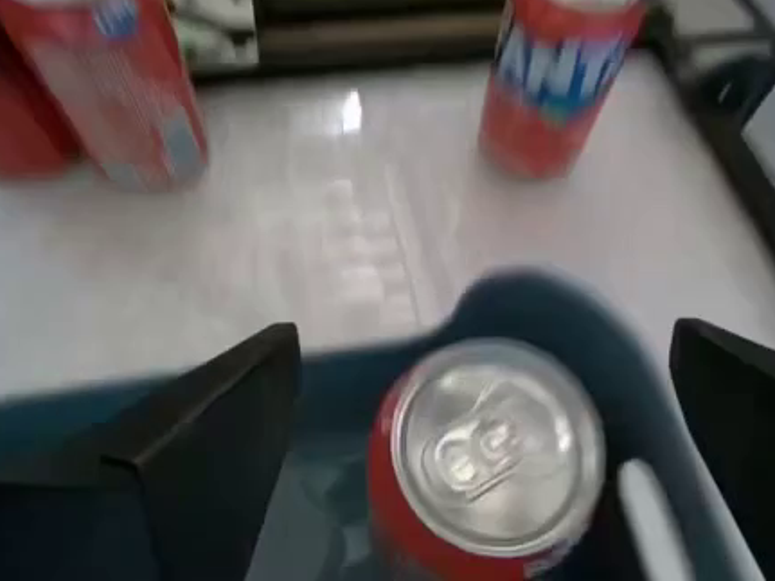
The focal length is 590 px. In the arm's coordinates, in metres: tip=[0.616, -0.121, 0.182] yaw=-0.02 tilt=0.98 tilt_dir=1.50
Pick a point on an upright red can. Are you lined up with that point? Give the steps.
Upright red can: at (488, 455)
Where the gripper would land if lowered vertically: (460, 447)
Offset right in the picture ≈ 0.007 m
Offset up in the picture ≈ -0.002 m
Picture right, in the arm's axes = (cos(yaw), sin(yaw)) = (cos(-0.02), sin(-0.02)) = (1.000, -0.020)
Picture up, in the arm's axes = (-sin(yaw), cos(yaw)) = (0.020, 1.000)
Move = offset right × picture right + offset up × picture up = 0.007 × (1.000, -0.020) + (-0.002) × (0.020, 1.000) = (0.007, -0.002) m
Target = tip + move = (0.616, -0.121) + (0.007, -0.002) = (0.623, -0.123) m
Length of the move = √(0.007² + (-0.002)²) = 0.007 m
Lined up (within 0.02 m)? 0.007 < 0.02, so yes
